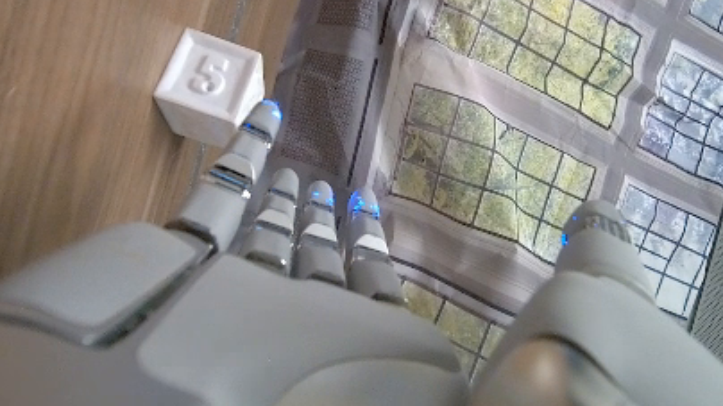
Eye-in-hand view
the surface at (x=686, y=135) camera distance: 69.0 cm
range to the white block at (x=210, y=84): 26.4 cm
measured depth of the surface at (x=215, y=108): 26.0 cm
